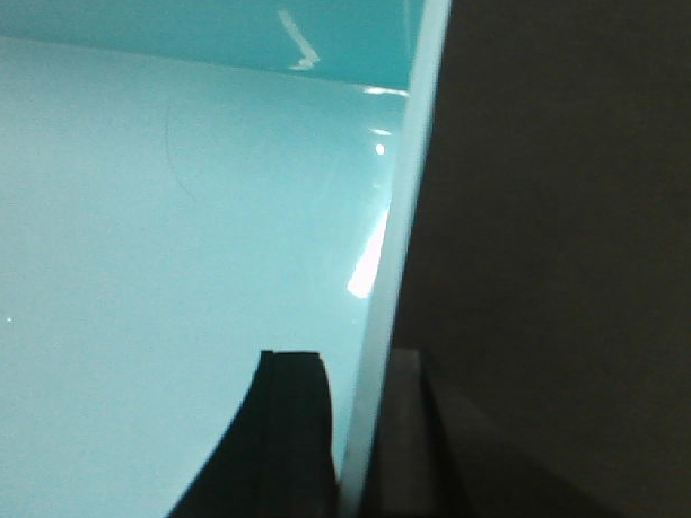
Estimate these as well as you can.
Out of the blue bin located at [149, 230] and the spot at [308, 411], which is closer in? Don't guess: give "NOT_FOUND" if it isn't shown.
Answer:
spot at [308, 411]
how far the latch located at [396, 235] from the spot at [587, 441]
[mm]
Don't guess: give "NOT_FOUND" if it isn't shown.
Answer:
NOT_FOUND
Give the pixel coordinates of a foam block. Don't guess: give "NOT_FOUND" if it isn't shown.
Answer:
NOT_FOUND
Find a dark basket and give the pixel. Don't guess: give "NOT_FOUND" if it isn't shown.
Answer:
NOT_FOUND
